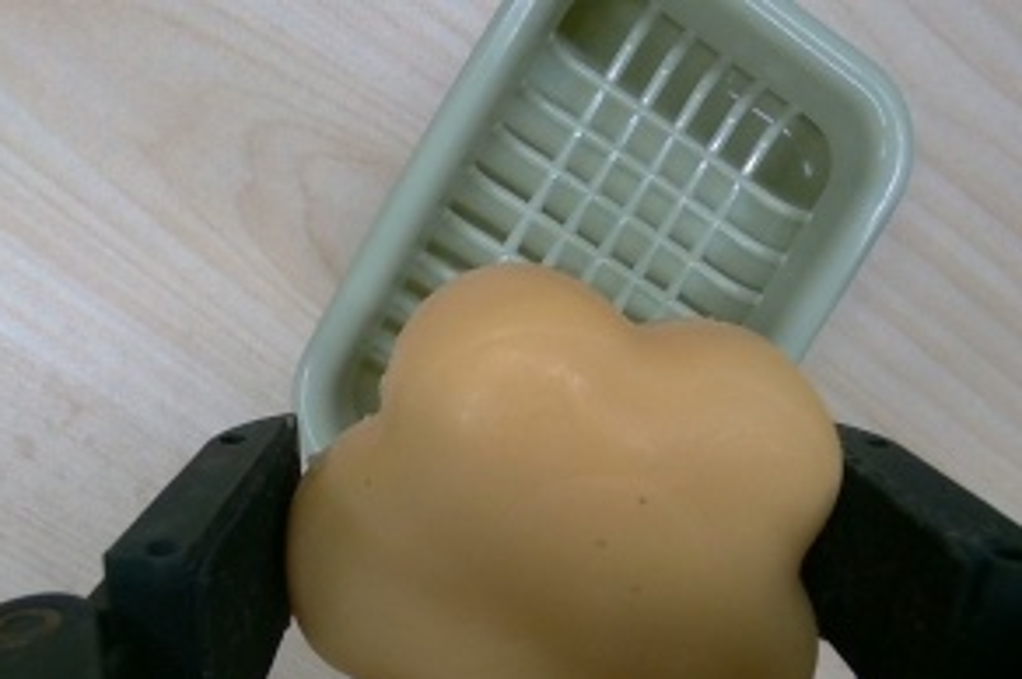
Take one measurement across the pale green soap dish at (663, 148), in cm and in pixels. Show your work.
Actual size ≈ 10.7 cm
Edges: (367, 236), (909, 127)
Size in pixels = sqrt((909 - 367)^2 + (236 - 127)^2) = 553 px
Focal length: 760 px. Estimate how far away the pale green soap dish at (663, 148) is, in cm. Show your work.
Distance from the camera = focal length * actual size / size in pixels = 760 * 10.7 / 553 = 14.7 cm
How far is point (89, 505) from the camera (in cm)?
17.8
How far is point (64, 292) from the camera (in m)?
0.17
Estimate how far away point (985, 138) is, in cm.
18.2
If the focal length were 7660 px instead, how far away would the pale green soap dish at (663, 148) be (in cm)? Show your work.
Distance from the camera = focal length * actual size / size in pixels = 7660 * 10.7 / 553 = 148.2 cm
